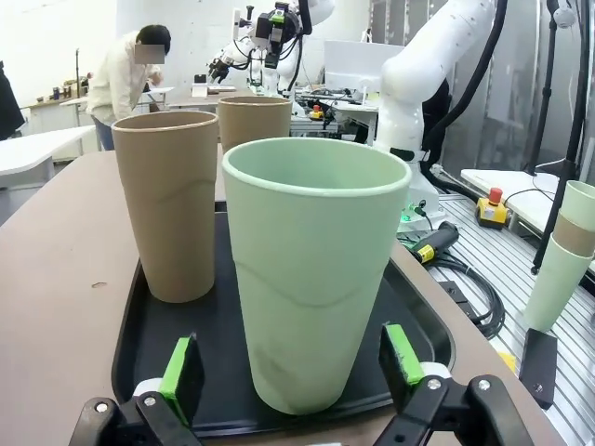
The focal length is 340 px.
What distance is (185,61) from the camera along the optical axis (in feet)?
14.24

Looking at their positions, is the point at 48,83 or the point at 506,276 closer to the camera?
the point at 506,276

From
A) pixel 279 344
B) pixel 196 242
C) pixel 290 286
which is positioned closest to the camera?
pixel 290 286

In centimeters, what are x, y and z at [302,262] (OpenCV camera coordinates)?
(0.2, 1.4, 13.0)

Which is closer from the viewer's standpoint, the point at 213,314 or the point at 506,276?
the point at 213,314

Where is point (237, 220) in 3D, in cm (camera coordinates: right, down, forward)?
(-2.4, -0.2, 13.8)

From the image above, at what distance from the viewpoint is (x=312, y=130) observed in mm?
2134

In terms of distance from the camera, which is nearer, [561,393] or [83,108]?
[561,393]

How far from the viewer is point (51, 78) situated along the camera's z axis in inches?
126.07

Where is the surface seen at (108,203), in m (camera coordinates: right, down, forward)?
(-0.296, -0.036, 0.474)

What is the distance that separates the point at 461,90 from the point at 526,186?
9.392ft

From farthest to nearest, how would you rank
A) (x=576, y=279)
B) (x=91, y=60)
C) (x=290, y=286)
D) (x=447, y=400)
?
(x=91, y=60) → (x=576, y=279) → (x=290, y=286) → (x=447, y=400)

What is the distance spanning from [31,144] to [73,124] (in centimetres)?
284.4

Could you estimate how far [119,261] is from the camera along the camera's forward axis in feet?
1.11

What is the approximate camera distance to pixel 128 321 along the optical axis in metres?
0.24

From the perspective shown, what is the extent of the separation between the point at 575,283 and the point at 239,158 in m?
0.53

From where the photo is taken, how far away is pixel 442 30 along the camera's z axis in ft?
1.90

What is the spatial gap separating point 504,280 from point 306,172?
593mm

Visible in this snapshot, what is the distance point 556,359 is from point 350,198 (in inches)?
19.83

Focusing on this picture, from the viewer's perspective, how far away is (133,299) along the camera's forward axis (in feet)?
0.87

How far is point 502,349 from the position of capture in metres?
0.42

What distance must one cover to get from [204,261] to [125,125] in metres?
0.14

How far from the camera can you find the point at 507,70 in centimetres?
255.6
